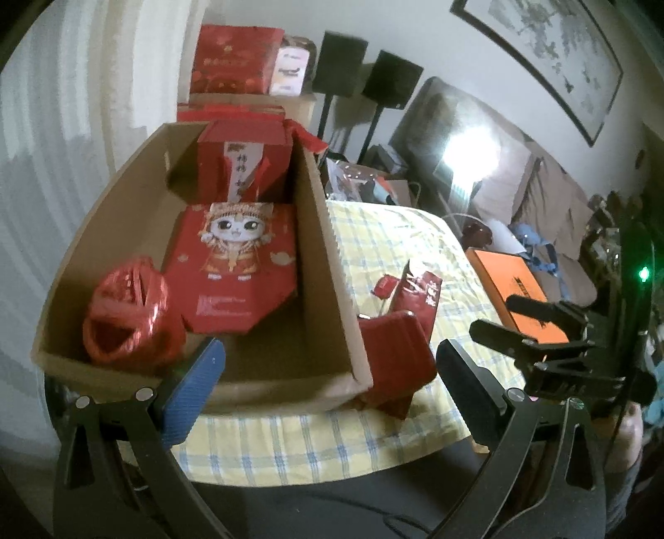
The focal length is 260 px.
I'd like the distance from the camera to the crumpled red foil roll at (129, 315).
A: 6.7 centimetres B: 14.4 centimetres
B
In this picture, how far from the camera is the upright red gift box at (245, 166)?
A: 14.0 centimetres B: 64.4 centimetres C: 30.1 centimetres D: 6.5 centimetres
C
In this picture, how far from the camera is the spot at (298, 275)?
A: 28.7 centimetres B: 19.3 centimetres
A
how far the open cardboard box at (332, 265) from the upright red gift box at (245, 166)
A: 10.7 centimetres B: 20.2 centimetres C: 38.0 centimetres
B
Distance, the spot at (164, 328) to the spot at (212, 433)?
A: 10.4 centimetres B: 5.1 centimetres
A
The spot at (167, 293) and the spot at (210, 296): which of them is farther from the lens?
A: the spot at (167, 293) B: the spot at (210, 296)
B
Tell me the distance from the camera to the open cardboard box at (332, 265).
A: 19.2 centimetres B: 62.9 centimetres C: 34.8 centimetres D: 10.6 centimetres
A
Of the spot at (164, 328) and the spot at (506, 166), which has the smaller depth?
A: the spot at (164, 328) B: the spot at (506, 166)
A
